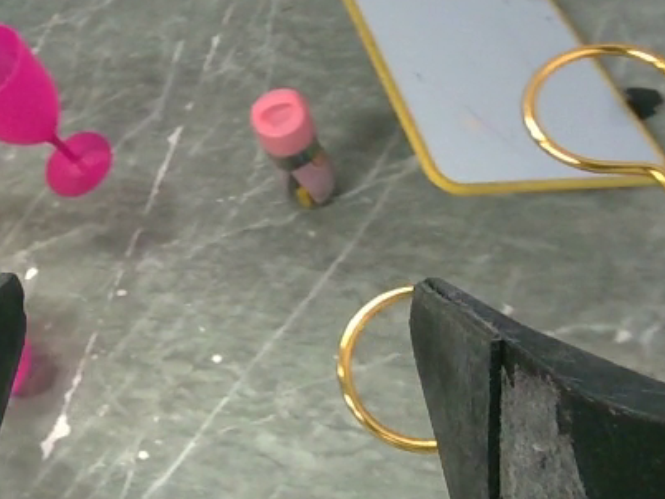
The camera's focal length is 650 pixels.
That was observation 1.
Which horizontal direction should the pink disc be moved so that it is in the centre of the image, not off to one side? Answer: right
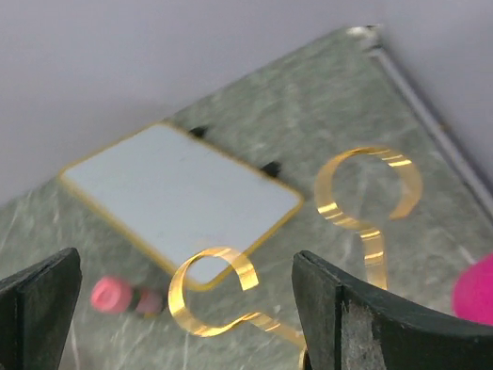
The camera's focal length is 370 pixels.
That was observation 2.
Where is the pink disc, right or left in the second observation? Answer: left
